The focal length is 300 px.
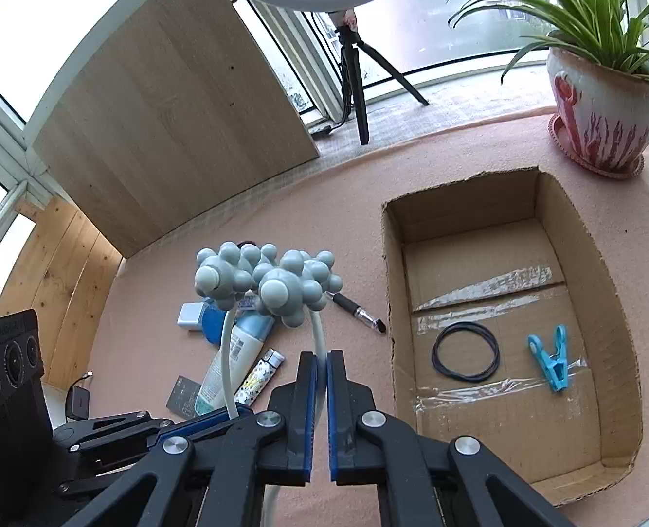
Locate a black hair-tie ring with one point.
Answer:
[465, 351]

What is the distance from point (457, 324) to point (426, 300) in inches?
1.52

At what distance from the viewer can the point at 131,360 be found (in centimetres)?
42.4

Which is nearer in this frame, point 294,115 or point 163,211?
point 294,115

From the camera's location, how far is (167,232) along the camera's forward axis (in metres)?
0.598

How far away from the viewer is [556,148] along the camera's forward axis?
11.38 inches

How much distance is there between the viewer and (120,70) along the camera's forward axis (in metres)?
0.348

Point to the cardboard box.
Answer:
[621, 315]

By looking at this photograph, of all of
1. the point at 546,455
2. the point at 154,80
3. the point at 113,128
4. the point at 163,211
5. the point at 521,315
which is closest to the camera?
the point at 546,455

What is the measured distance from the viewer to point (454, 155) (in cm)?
35.8

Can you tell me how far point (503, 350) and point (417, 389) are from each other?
8.0 centimetres

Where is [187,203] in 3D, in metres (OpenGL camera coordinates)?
(-0.275, 0.124, -0.551)

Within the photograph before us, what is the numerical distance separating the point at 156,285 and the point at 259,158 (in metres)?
0.304

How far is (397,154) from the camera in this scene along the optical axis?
15.90 inches

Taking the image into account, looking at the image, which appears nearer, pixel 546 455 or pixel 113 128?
pixel 546 455

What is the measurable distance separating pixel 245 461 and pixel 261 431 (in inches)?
0.53

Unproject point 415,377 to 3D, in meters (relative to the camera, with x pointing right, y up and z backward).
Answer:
(0.077, -0.094, -0.229)

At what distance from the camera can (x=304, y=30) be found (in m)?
0.402

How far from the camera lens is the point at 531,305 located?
21.6cm

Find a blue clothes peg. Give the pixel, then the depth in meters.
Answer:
[553, 361], 0.170 meters
